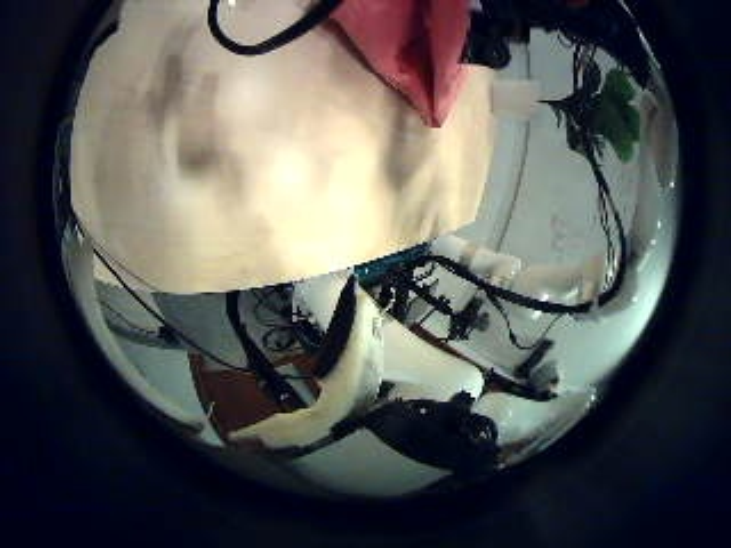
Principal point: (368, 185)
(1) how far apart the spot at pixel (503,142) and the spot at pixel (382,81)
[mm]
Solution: About 1252 mm, straight-line.
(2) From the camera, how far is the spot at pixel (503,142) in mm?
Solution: The spot at pixel (503,142) sits about 1026 mm away.
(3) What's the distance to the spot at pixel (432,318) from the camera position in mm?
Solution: Approximately 1332 mm.
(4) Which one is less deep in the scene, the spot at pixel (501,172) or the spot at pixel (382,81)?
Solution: Should be the spot at pixel (382,81).
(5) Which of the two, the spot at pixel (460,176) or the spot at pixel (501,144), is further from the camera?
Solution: The spot at pixel (501,144) is further away.
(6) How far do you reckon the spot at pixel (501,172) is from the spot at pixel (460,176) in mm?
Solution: Somewhere around 845 mm.
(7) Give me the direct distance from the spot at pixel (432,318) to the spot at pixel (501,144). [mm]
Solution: That's roughly 1639 mm.
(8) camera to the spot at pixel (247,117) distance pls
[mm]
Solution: Maybe 142 mm.
